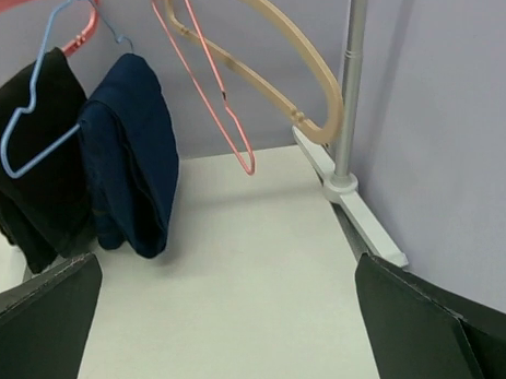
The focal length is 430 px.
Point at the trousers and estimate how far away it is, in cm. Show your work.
Pixel: (137, 155)
Edge pixels: (112, 67), (150, 258)
Size in pixels = √((150 − 112)² + (258 − 67)²) = 195 px
True size ≈ 26.5 cm
Depth = focal length × true size / size in pixels = 430 × 26.5 / 195 = 58.4 cm
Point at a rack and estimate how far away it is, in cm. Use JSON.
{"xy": [372, 231], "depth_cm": 63.9}
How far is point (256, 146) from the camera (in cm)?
86.1
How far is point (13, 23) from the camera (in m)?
0.660
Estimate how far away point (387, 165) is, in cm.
63.7
